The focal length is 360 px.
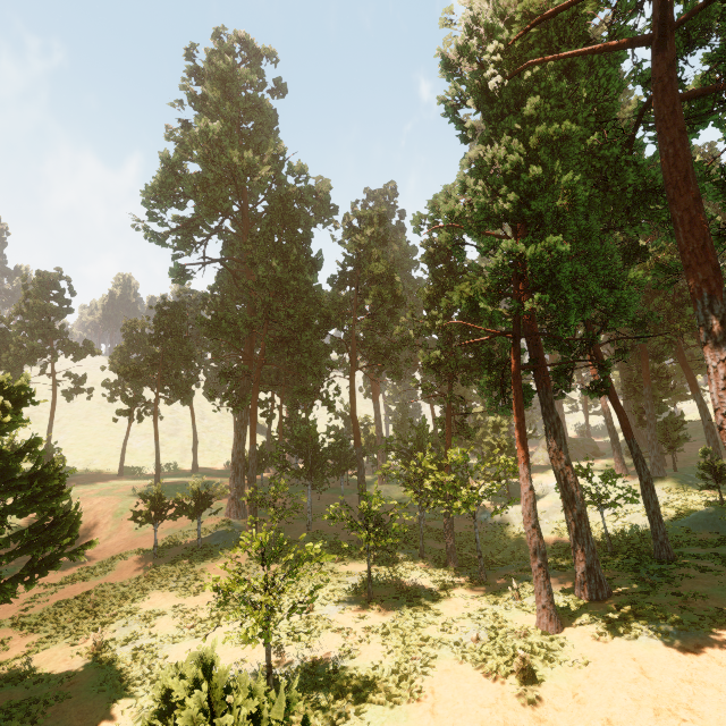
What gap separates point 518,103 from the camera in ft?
57.0

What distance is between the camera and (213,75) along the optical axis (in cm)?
3722

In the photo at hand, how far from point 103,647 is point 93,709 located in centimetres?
393

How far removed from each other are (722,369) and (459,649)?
12.6 m

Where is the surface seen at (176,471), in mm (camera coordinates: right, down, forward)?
(-30057, 17449, 58469)

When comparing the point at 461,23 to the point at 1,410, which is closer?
the point at 1,410

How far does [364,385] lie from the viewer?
6444 centimetres

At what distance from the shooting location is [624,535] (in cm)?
2522

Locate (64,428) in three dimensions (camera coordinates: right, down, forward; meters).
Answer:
(-59.96, 13.08, 72.81)

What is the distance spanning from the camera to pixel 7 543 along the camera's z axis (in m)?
13.1

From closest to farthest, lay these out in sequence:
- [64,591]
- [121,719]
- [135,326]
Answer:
[121,719] → [64,591] → [135,326]

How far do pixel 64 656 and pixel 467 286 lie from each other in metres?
24.2

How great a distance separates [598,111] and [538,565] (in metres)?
22.1

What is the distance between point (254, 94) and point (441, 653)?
52.8 meters

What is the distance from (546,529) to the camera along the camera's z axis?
3039 cm

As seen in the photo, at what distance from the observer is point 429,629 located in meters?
15.1

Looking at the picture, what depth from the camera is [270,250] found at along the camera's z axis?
32.1 metres

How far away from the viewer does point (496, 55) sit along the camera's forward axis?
53.7 ft

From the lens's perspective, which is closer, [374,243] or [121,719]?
[121,719]

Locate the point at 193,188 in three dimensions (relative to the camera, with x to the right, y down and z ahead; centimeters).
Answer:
(-1612, -1655, 3450)

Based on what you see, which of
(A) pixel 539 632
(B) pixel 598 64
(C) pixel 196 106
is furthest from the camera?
(C) pixel 196 106

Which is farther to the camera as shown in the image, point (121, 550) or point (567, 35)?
point (121, 550)

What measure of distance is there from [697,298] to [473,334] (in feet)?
47.4
